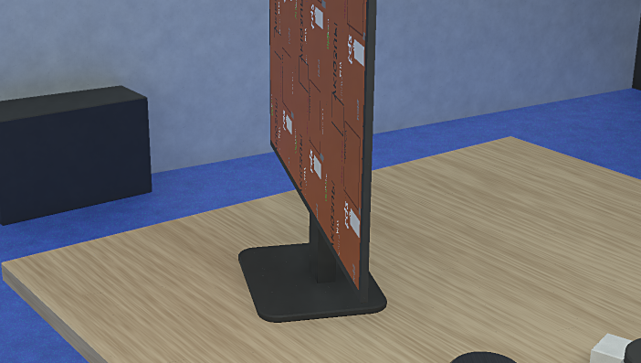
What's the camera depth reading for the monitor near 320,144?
1.23 m.

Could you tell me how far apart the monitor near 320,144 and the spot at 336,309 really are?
0.22 m.

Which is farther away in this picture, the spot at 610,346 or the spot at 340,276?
The spot at 340,276.

